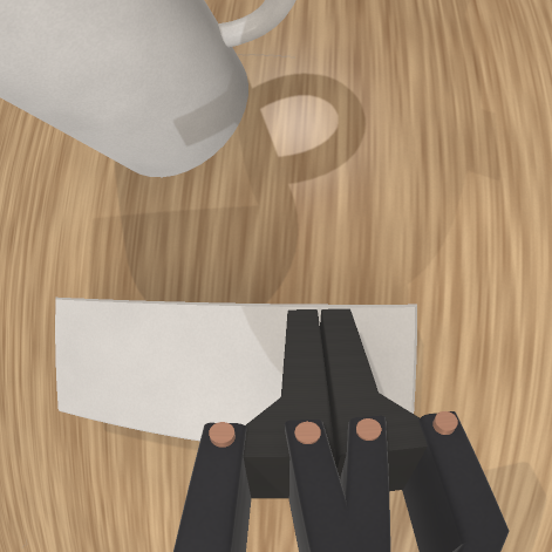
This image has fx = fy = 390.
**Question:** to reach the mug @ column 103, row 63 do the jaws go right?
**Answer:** Nope

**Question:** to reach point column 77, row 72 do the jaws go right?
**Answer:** Nope

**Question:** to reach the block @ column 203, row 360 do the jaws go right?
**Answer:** Nope

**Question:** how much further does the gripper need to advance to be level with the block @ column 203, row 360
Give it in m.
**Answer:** Around 0.007 meters forward.

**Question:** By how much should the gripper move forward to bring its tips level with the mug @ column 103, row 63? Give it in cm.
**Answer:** 2.4 centimeters more.

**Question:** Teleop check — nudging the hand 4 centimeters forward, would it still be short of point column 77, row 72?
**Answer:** Nope

